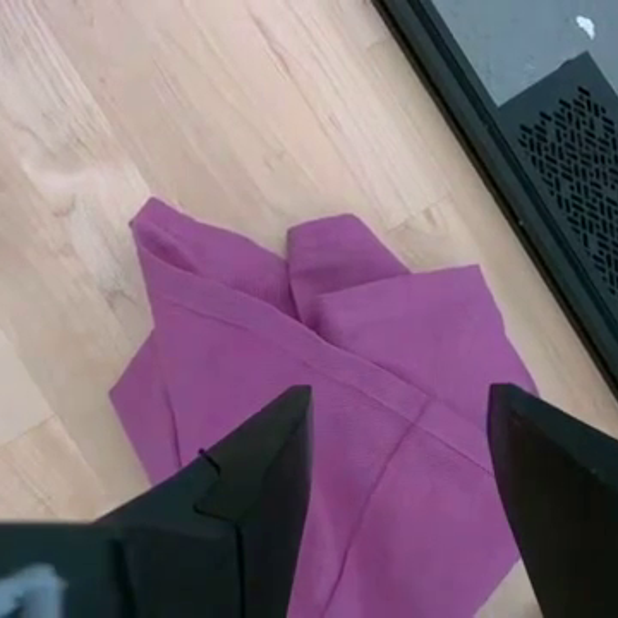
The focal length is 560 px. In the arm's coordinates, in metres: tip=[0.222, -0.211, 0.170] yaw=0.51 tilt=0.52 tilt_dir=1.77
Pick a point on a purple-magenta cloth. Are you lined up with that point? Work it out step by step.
Purple-magenta cloth: at (344, 378)
Spot straight below the gripper: (307, 396)
Gap right in the picture ≈ 0.012 m
Gap up in the picture ≈ 0.008 m
Picture right, in the arm's axes = (cos(yaw), sin(yaw)) = (cos(0.51), sin(0.51)) = (0.873, 0.488)
Picture up, in the arm's axes = (-sin(yaw), cos(yaw)) = (-0.488, 0.873)
Move = gap right × picture right + gap up × picture up = 0.012 × (0.873, 0.488) + 0.008 × (-0.488, 0.873) = (0.007, 0.013) m
New position = tip + move = (0.222, -0.211) + (0.007, 0.013) = (0.229, -0.198) m
Distance to move = √(0.007² + 0.013²) = 0.015 m
Lined up (within 0.02 m)? 0.015 < 0.02, so yes
